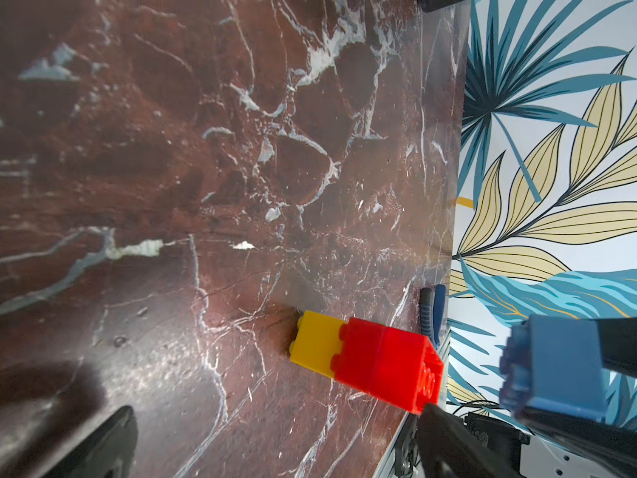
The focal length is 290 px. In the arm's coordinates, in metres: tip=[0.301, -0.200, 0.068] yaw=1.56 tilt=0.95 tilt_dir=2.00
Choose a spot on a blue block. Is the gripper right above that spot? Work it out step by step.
Blue block: pixel (551, 367)
Going straight down, the gripper lands at: (185, 366)
Offset right in the picture ≈ 0.074 m
Offset up in the picture ≈ 0.009 m
Picture right, in the arm's axes = (cos(yaw), sin(yaw)) = (cos(1.56), sin(1.56)) = (0.011, 1.000)
Picture up, in the arm's axes = (-sin(yaw), cos(yaw)) = (-1.000, 0.011)
Move = offset right * picture right + offset up * picture up = 0.074 * (0.011, 1.000) + 0.009 * (-1.000, 0.011) = (-0.008, 0.074) m
Target = tip + move = (0.301, -0.200) + (-0.008, 0.074) = (0.293, -0.126) m
Length of the move = sqrt((-0.008)^2 + 0.074^2) = 0.074 m
Lined up (within 0.02 m)? 0.074 >= 0.02, so no
